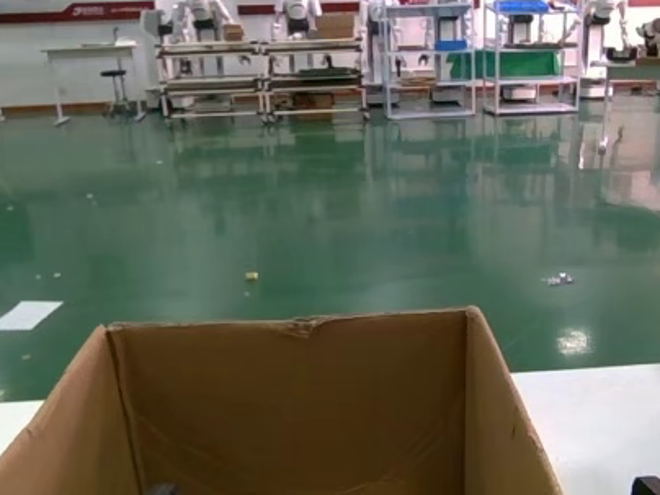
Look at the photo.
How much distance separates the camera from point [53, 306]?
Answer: approx. 2.86 meters
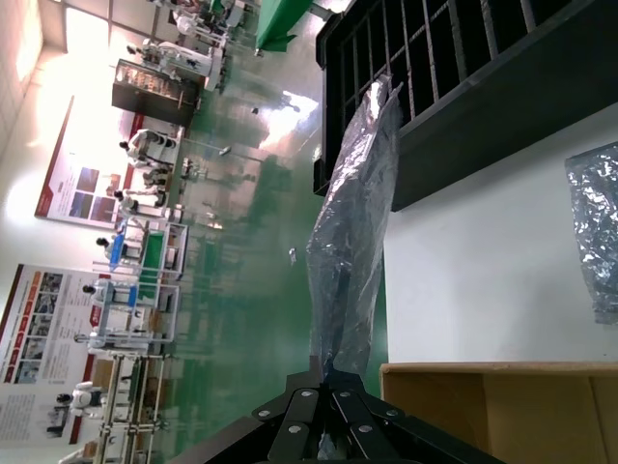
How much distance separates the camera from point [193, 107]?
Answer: approx. 7.24 meters
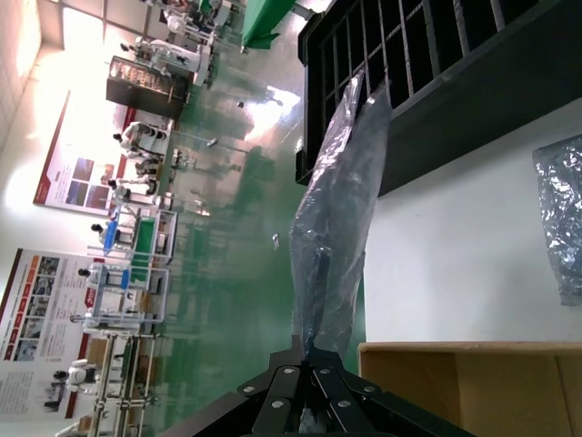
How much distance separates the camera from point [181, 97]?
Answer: approx. 7.14 meters
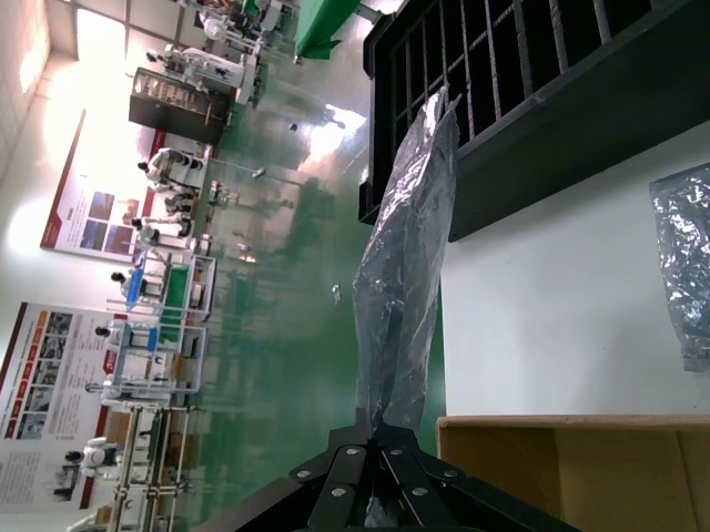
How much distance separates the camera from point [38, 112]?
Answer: approx. 6.87 meters
